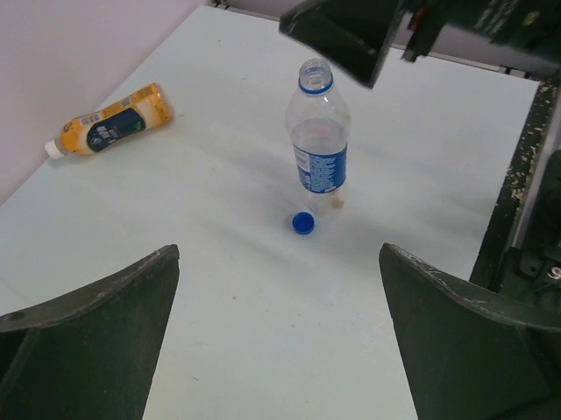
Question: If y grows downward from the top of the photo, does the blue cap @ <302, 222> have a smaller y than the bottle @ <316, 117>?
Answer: no

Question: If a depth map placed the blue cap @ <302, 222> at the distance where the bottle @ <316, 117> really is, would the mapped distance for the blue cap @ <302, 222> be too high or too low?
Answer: too low

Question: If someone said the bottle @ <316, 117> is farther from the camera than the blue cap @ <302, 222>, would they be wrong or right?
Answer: wrong

